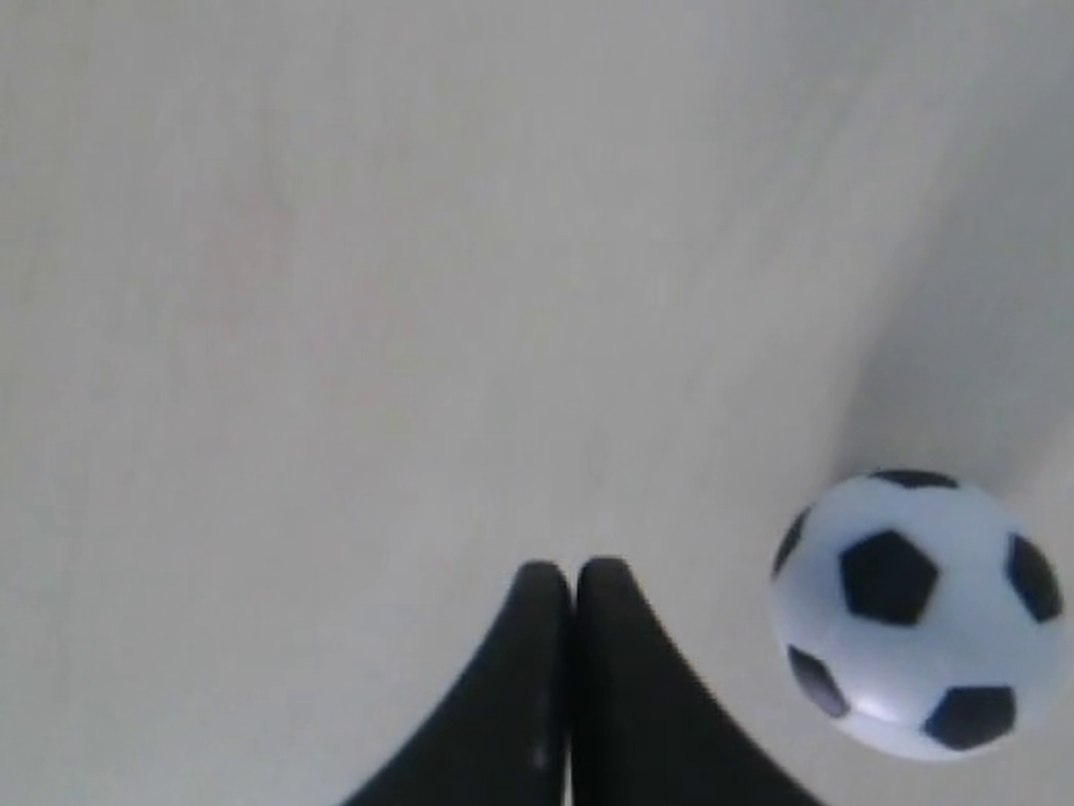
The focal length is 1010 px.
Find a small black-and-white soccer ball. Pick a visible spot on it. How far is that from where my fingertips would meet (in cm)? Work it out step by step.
Where the fingertips would meet: at (576, 634), depth: about 12.0 cm
Small black-and-white soccer ball: at (920, 613), depth: about 11.4 cm
Forward = object depth - fingertip depth = 11.4 - 12.0 = -0.6 cm
Right of the fingertips: about 3.8 cm
Down from the fingertips: about -0.4 cm
Straight-line distance = sqrt(forward^2 + right^2 + down^2) = sqrt((-0.6)^2 + 3.8^2 + (-0.4)^2) = 3.9 cm
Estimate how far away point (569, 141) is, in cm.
13.0
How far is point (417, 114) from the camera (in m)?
0.130
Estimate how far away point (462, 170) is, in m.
0.132
